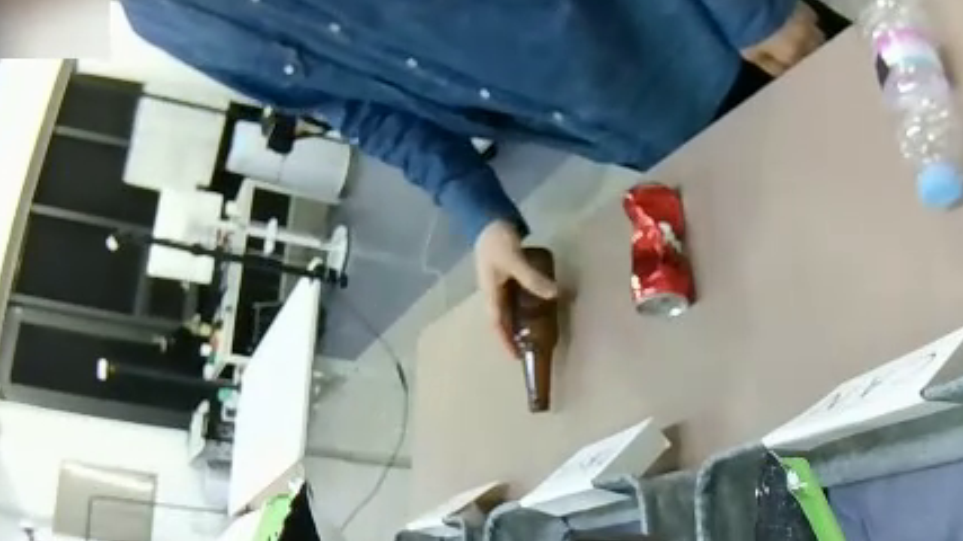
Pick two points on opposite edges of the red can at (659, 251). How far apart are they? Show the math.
Real size ~ 13.3 cm
Opposite edges: (652, 182), (666, 317)
Size in pixels = sqrt((666 - 652)**2 + (317 - 182)**2) = 136 px
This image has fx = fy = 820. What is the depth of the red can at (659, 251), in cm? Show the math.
Distance from the camera = focal length * real size / size in pixels = 820 * 13.3 / 136 = 80.2 cm
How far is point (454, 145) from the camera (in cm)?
93.0
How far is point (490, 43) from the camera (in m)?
0.746
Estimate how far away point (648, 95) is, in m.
0.799
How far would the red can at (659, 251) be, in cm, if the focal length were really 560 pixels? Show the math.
Distance from the camera = focal length * real size / size in pixels = 560 * 13.3 / 136 = 54.8 cm
